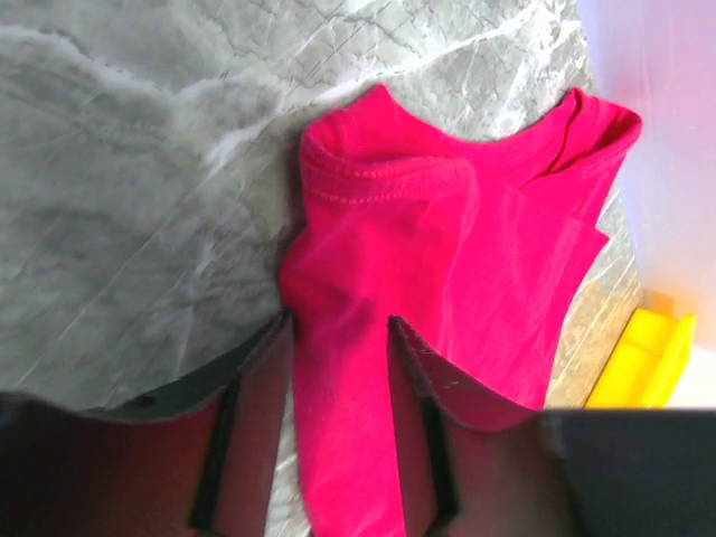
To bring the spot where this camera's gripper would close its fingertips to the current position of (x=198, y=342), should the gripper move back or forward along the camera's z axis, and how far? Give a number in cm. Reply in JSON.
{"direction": "back", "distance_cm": 1.8}

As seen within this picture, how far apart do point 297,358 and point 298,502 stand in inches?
3.27

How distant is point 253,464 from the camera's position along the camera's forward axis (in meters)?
0.10

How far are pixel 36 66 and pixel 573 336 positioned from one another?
431mm

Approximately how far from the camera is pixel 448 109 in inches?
6.72

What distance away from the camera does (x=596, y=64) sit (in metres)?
0.24

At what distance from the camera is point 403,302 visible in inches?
6.70

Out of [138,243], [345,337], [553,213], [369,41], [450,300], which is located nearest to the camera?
[138,243]

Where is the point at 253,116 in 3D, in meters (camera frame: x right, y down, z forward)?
(-0.028, -0.042, 0.118)

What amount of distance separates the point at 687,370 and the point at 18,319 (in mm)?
864

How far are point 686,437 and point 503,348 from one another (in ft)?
0.81

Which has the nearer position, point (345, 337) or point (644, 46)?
point (345, 337)

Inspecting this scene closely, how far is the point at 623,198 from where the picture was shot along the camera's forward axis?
362 mm

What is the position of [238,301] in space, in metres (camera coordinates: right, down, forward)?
(-0.036, 0.009, 0.136)

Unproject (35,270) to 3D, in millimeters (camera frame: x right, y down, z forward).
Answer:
(-71, 0, 96)

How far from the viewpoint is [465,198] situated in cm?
16.3

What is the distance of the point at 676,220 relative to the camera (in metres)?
0.35

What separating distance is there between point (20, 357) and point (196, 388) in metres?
0.05

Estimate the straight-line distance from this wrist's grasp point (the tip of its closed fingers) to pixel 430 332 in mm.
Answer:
51

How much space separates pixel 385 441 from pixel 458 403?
136 mm

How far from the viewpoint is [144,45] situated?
0.10 metres

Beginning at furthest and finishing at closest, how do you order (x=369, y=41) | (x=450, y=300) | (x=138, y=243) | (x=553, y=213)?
(x=553, y=213) → (x=450, y=300) → (x=369, y=41) → (x=138, y=243)

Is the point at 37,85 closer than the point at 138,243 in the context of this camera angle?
Yes

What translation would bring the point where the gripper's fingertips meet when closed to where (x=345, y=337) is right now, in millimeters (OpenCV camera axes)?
(2, 6, 9)

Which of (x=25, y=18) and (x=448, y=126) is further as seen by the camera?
(x=448, y=126)

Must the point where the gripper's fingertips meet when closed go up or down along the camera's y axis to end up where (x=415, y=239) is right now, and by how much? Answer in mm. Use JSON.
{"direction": "up", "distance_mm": 29}

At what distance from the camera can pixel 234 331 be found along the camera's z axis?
13.9 cm
